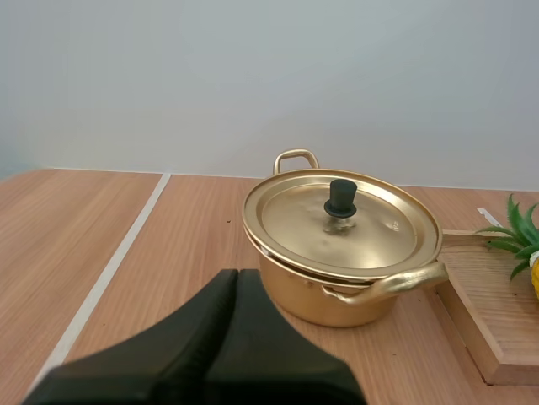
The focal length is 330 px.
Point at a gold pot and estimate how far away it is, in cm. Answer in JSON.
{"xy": [340, 283], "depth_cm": 22.1}
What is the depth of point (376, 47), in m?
0.40
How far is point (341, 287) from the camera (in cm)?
22.1
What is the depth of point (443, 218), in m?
0.43
